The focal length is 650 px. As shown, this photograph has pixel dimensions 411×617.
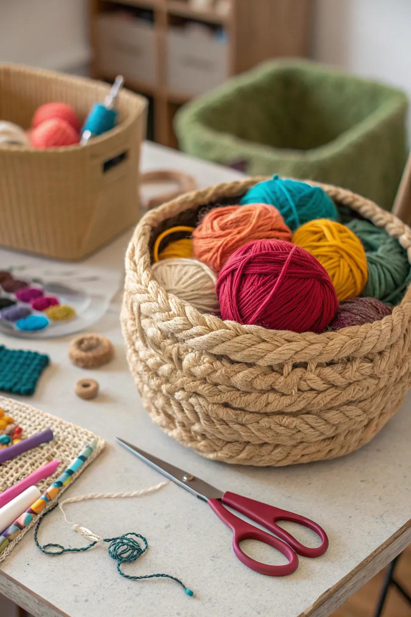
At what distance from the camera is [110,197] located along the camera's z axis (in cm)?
85

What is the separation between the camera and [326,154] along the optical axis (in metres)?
1.39

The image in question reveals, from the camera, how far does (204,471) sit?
0.57 m

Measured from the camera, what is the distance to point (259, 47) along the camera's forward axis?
2098mm

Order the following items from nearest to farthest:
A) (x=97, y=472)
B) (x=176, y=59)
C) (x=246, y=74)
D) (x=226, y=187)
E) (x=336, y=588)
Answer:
(x=336, y=588)
(x=97, y=472)
(x=226, y=187)
(x=246, y=74)
(x=176, y=59)

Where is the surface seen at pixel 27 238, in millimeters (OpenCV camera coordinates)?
(-228, -90, 832)

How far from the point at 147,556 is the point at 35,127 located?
0.65 meters

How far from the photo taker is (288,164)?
1.37m

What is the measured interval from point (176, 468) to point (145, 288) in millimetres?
160

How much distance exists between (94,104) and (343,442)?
0.63 metres

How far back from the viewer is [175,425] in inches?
22.1

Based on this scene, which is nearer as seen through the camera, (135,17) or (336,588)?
(336,588)

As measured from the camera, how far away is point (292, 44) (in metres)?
2.17

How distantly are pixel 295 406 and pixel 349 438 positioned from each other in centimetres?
8

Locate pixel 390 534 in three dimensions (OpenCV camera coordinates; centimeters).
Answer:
(15, 18, 51)

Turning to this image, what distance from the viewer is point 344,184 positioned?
1.46m

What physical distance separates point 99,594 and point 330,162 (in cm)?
111

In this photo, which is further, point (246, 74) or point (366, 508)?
point (246, 74)

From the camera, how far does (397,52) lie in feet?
6.65

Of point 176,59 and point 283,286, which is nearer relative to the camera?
point 283,286

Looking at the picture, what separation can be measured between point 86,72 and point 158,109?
0.35 m

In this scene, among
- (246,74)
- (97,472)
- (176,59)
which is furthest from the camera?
(176,59)

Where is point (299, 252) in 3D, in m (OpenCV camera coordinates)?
(0.08, -0.05, 0.53)
